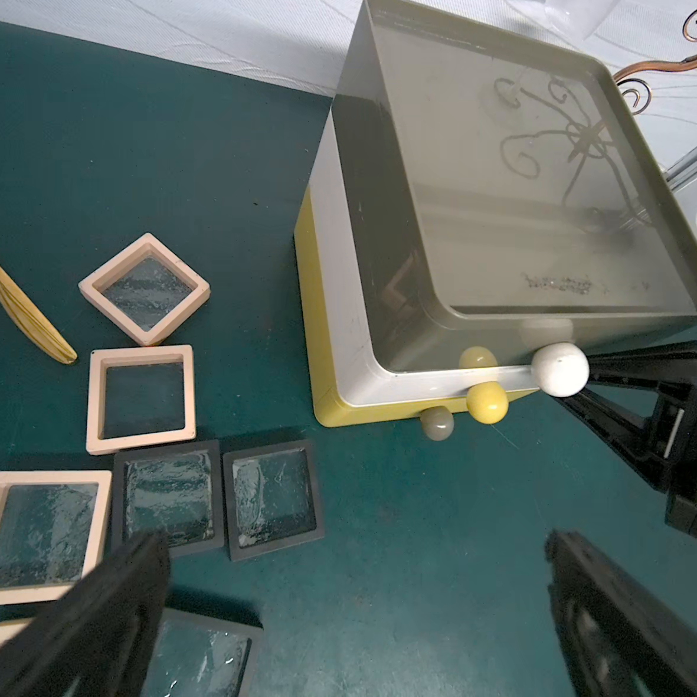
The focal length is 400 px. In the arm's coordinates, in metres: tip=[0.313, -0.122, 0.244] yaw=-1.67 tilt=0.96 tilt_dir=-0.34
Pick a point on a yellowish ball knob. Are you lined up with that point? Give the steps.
Yellowish ball knob: at (488, 403)
Going straight down, the gripper lands at: (261, 546)
Gap right in the image ≈ 0.128 m
Gap up in the image ≈ 0.079 m
Image right, in the arm's axes = (cos(yaw), sin(yaw)) = (cos(-1.67), sin(-1.67)) = (-0.099, -0.995)
Image up, in the arm's axes = (-sin(yaw), cos(yaw)) = (0.995, -0.099)
Move = gap right × image right + gap up × image up = 0.128 × (-0.099, -0.995) + 0.079 × (0.995, -0.099) = (0.066, -0.135) m
Target = tip + move = (0.313, -0.122) + (0.066, -0.135) = (0.379, -0.257) m
Length of the move = √(0.066² + (-0.135)²) = 0.150 m
Lined up (within 0.02 m)? 0.150 ≥ 0.02, so no
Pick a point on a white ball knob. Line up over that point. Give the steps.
White ball knob: at (559, 366)
Going straight down, the gripper lands at: (261, 546)
Gap right in the image ≈ 0.127 m
Gap up in the image ≈ 0.080 m
Image right, in the arm's axes = (cos(yaw), sin(yaw)) = (cos(-1.67), sin(-1.67)) = (-0.099, -0.995)
Image up, in the arm's axes = (-sin(yaw), cos(yaw)) = (0.995, -0.099)
Move = gap right × image right + gap up × image up = 0.127 × (-0.099, -0.995) + 0.080 × (0.995, -0.099) = (0.067, -0.134) m
Target = tip + move = (0.313, -0.122) + (0.067, -0.134) = (0.380, -0.256) m
Length of the move = √(0.067² + (-0.134)²) = 0.150 m
Lined up to begin with (within 0.02 m)? 0.150 ≥ 0.02, so no
